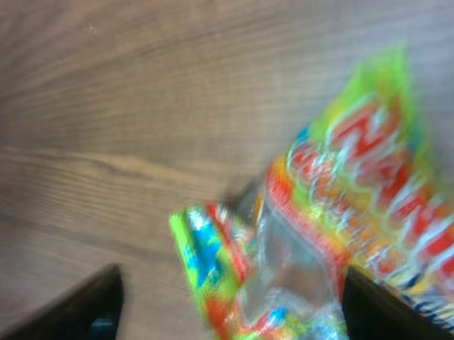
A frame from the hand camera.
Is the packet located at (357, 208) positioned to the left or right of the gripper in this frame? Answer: right
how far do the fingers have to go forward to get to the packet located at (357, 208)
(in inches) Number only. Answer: 1.5
